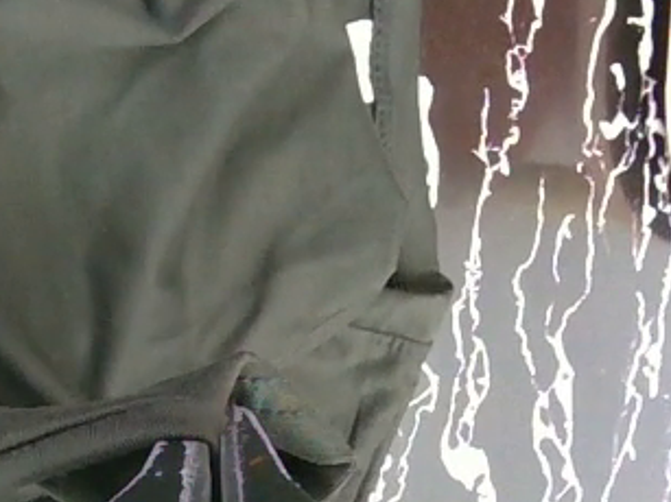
(1) Compare the depth of the surface at [245, 29] and the surface at [562, 79]. Which is farther?
Solution: the surface at [562, 79]
(2) Compare the depth of the surface at [140, 160] and the surface at [534, 29]. Which is farther?
Solution: the surface at [534, 29]
(3) Compare the depth of the surface at [366, 31] and the surface at [298, 287]. Which is farther?
Solution: the surface at [366, 31]
